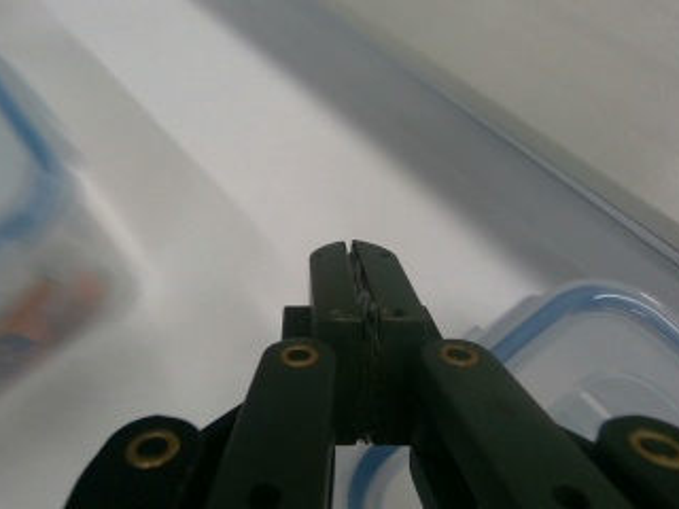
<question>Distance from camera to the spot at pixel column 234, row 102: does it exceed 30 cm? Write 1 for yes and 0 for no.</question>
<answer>0</answer>
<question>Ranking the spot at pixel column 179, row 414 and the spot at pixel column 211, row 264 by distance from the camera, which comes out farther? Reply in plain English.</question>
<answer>Out of the spot at pixel column 179, row 414 and the spot at pixel column 211, row 264, the one further from the camera is the spot at pixel column 211, row 264.</answer>
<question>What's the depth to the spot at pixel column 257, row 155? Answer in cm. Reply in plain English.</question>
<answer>Measured from the camera, the spot at pixel column 257, row 155 is 20.2 cm away.</answer>
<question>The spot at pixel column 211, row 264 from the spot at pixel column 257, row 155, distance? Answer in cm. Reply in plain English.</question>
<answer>The distance separating the spot at pixel column 211, row 264 and the spot at pixel column 257, row 155 is roughly 5.5 cm.</answer>
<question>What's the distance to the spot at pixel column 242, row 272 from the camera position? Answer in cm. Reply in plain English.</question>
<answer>The scene depth at the spot at pixel column 242, row 272 is 17.5 cm.</answer>
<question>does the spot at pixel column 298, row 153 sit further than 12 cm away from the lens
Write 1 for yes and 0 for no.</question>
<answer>1</answer>
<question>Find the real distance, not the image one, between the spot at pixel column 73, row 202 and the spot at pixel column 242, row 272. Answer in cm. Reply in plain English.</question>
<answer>The direct distance between the spot at pixel column 73, row 202 and the spot at pixel column 242, row 272 works out to 8.5 cm.</answer>
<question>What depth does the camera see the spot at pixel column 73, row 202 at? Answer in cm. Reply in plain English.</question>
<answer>The spot at pixel column 73, row 202 has a depth from the camera of 19.2 cm.</answer>
